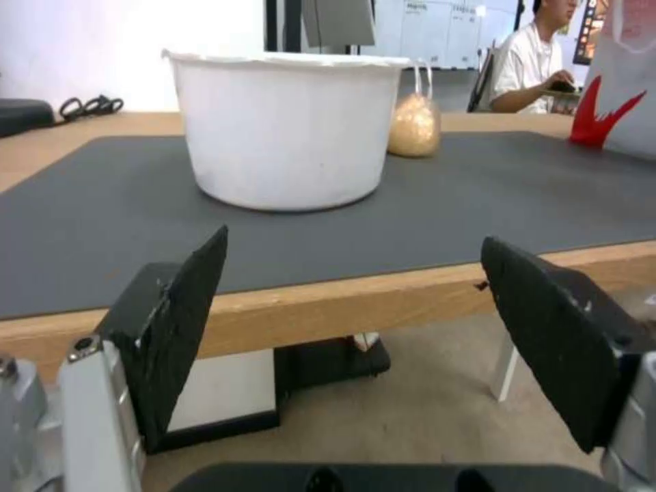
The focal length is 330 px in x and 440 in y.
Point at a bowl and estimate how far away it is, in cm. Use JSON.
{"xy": [287, 130], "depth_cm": 25.4}
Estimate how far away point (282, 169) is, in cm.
26.9
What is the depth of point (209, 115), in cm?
26.1
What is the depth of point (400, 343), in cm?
142.9
